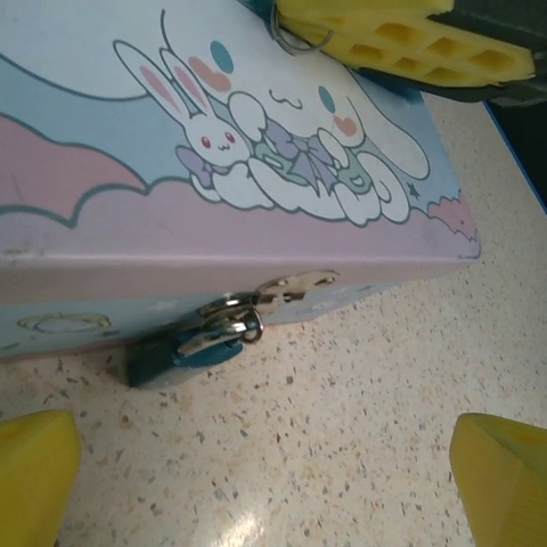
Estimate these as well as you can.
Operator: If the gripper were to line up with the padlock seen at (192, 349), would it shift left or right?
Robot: Left
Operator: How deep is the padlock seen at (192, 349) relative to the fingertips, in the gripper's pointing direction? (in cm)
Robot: 2.3 centimetres
